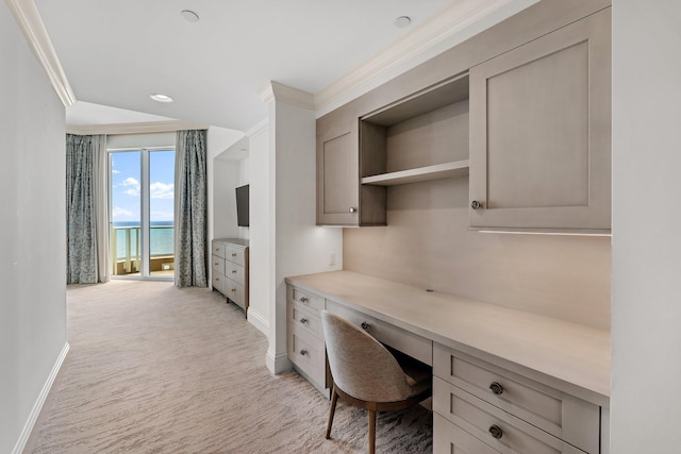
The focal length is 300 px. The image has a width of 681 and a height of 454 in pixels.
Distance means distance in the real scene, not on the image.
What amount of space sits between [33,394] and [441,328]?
97.0 inches

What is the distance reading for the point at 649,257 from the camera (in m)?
0.64

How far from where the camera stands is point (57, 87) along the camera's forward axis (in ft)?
7.77

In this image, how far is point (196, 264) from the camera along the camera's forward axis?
5508 millimetres

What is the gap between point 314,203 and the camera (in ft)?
8.71

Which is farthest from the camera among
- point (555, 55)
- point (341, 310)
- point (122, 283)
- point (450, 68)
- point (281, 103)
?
point (122, 283)

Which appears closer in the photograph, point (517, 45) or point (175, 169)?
point (517, 45)

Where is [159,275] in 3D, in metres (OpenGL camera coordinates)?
(-3.57, -0.96, -5.98)

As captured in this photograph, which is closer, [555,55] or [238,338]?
[555,55]

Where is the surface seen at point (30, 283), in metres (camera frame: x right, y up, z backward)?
(-1.90, -0.34, -1.86)

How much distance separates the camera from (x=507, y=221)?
1.34 metres

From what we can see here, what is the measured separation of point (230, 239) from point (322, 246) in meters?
2.95

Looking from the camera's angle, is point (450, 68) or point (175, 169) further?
point (175, 169)

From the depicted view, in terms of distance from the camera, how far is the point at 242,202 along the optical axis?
4.79 meters

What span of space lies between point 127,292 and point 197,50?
4657 millimetres

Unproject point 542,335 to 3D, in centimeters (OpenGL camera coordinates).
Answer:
(83, -45, -125)

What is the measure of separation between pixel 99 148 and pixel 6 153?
5.38m

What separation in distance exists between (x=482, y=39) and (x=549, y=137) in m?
0.59

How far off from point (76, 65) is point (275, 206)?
65.1 inches

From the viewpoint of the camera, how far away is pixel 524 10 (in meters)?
1.27

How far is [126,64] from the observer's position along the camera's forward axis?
2.10 metres

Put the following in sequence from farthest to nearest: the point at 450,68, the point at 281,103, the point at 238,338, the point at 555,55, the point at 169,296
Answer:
the point at 169,296 → the point at 238,338 → the point at 281,103 → the point at 450,68 → the point at 555,55

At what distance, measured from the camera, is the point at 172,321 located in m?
3.74
